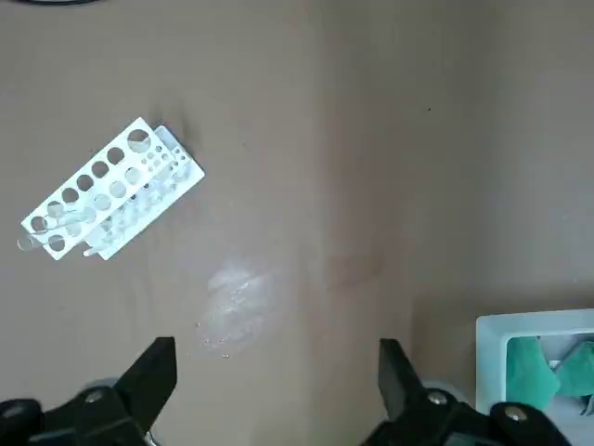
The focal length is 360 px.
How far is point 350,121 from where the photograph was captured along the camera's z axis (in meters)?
0.563

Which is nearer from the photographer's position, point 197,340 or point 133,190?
point 133,190

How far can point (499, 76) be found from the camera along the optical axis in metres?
0.555

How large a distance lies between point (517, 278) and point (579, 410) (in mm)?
282

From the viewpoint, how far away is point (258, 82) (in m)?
0.551

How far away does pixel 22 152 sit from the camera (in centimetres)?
56.3

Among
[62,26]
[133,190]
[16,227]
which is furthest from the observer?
[16,227]

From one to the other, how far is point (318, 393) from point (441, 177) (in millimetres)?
429

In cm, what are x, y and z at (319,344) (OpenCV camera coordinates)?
(3.7, 20.2, 62.5)

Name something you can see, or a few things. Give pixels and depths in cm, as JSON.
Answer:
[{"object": "rack", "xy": [111, 199], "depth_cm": 48.2}]

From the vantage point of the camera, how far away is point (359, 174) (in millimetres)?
577

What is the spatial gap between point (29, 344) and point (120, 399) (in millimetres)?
680

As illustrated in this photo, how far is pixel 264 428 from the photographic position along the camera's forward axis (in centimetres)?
65.0

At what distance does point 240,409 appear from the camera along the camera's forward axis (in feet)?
2.111

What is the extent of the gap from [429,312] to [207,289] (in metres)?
0.381

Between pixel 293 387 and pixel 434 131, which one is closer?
pixel 434 131

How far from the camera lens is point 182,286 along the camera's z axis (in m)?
0.604

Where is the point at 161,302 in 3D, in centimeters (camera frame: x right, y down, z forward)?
(-23.3, 12.6, 60.8)
